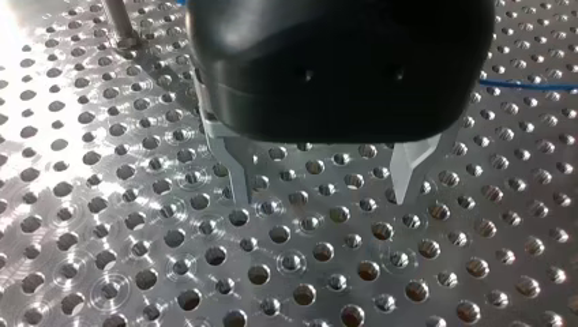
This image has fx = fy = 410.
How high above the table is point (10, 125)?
It's 0.0 cm up.
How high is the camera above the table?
It's 16.2 cm up.
